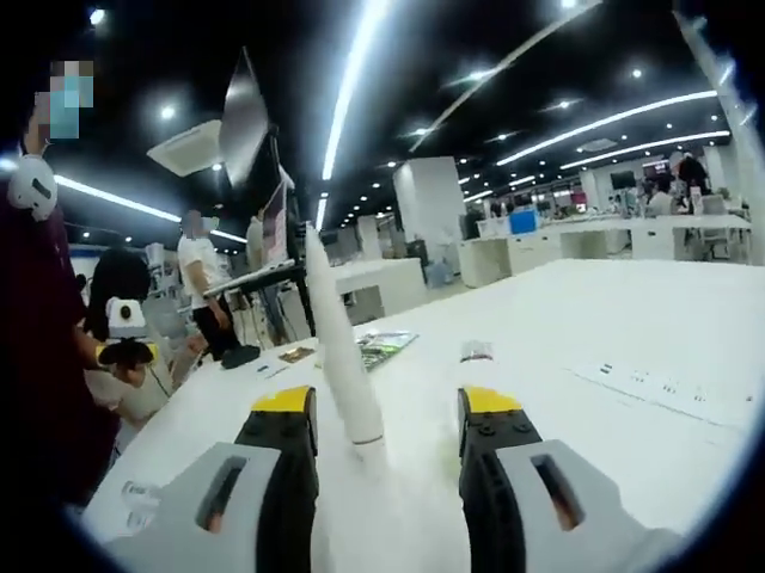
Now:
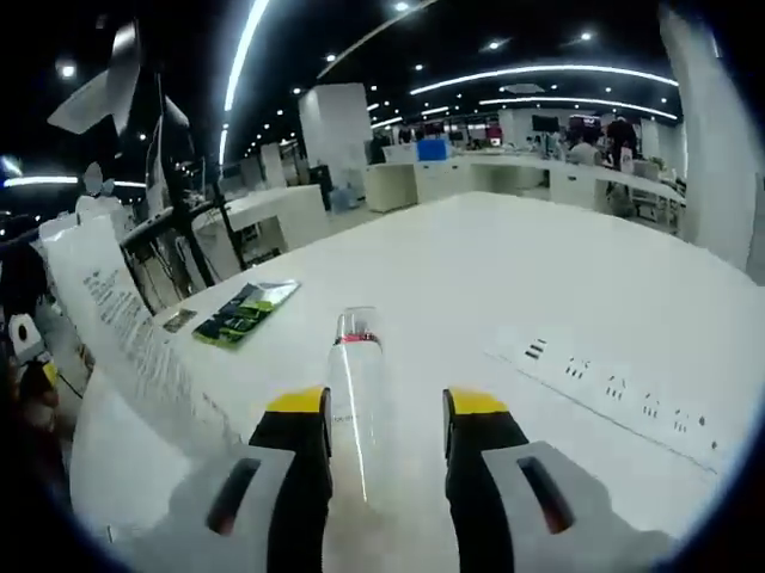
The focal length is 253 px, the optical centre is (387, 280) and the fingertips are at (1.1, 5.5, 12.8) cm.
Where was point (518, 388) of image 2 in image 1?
[589, 392]
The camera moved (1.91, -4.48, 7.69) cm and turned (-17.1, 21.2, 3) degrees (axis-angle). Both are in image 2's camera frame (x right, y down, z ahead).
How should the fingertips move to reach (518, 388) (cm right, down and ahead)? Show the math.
Same point in image 1: (589, 392)
Lens distortion: too large to triangulate
Depth ≈ 15.7 cm
Right of the camera ≈ 9.7 cm
Down from the camera ≈ 8.0 cm
Offset = (right, down, depth) − fingertips = (9.7, 8.0, 15.7) − (1.1, 5.5, 12.8) = (8.6, 2.5, 2.9) cm
Is that point where the fingertips would close? no
